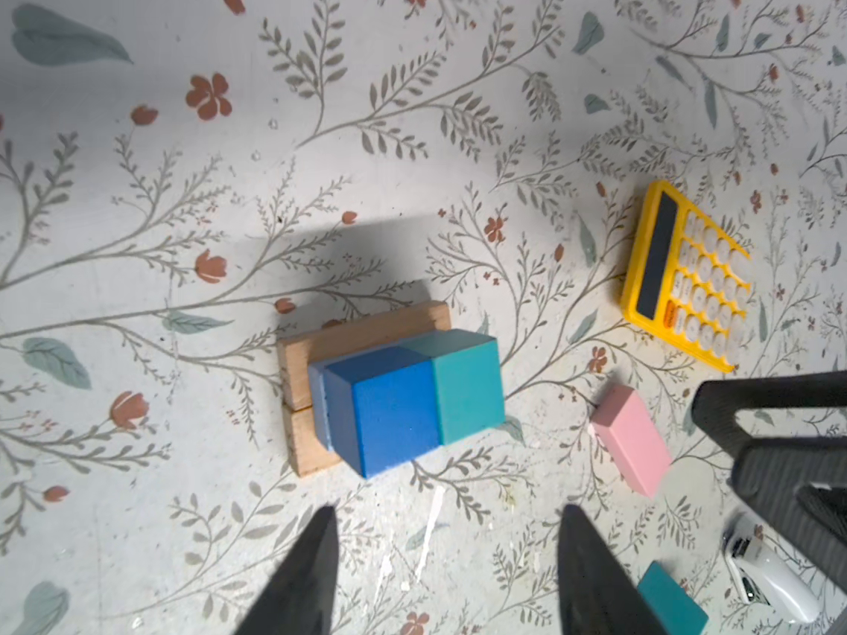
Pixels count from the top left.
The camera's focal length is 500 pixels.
If the gripper picked up the teal cube at (463, 352), would it bring it closer to the camera or farther from the camera to place it at the teal block at (681, 616)? farther
Is the yellow calculator horizontally offset to the right of the gripper? (yes/no) yes
Looking at the image, are the gripper's fingertips to the left or to the right of the teal block at (681, 616)? left
